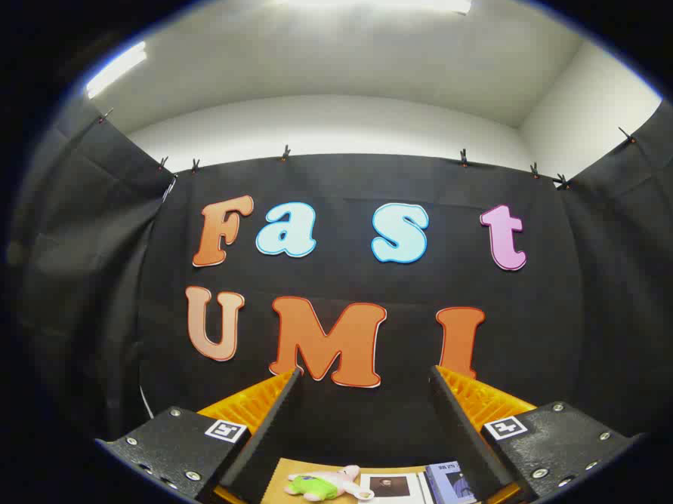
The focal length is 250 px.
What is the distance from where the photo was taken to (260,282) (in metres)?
0.85

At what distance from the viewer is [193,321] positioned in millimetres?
845

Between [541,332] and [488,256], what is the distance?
0.39 metres

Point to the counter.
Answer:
(301, 468)

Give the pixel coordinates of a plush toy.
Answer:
(325, 486)

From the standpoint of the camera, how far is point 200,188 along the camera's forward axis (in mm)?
1143

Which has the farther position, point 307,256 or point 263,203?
point 263,203

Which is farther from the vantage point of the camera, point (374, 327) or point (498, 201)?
point (498, 201)

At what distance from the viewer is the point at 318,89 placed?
2059 millimetres

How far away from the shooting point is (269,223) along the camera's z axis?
3.113 feet

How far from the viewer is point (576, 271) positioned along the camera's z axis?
2.155 ft

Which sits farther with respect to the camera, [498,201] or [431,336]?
[498,201]

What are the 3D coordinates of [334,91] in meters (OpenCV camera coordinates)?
(-0.095, -1.945, 2.090)

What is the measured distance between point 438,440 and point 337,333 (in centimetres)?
55.9

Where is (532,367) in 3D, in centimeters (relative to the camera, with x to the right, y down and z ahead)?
(66.2, 45.3, 55.7)

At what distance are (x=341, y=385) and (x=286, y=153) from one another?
1.19m

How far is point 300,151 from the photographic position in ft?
4.15

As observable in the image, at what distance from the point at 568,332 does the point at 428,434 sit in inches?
26.71

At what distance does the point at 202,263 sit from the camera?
0.94 m
